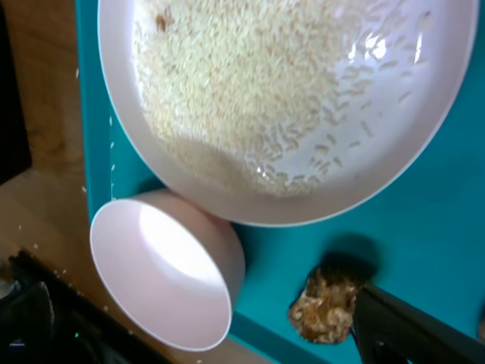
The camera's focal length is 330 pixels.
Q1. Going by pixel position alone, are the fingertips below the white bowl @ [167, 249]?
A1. yes

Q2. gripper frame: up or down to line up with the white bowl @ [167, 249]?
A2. down

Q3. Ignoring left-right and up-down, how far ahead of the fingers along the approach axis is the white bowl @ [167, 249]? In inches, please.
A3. 6.0 in

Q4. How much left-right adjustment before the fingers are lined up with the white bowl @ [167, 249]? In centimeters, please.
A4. 2.9 cm to the left

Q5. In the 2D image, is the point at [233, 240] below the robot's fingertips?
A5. no

